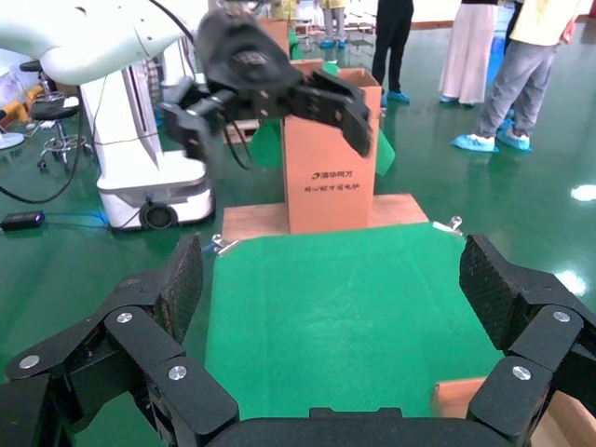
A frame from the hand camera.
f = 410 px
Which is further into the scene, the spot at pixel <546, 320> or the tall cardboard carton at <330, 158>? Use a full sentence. For the spot at pixel <546, 320> versus the tall cardboard carton at <330, 158>, the deeper object is the tall cardboard carton at <330, 158>.
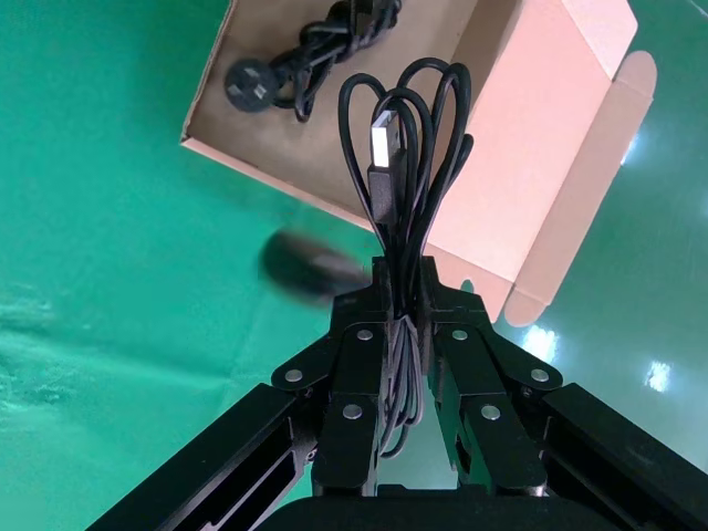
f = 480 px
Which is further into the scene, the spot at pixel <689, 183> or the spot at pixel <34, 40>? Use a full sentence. For the spot at pixel <689, 183> versus the spot at pixel <34, 40>, the deeper object is the spot at pixel <689, 183>.
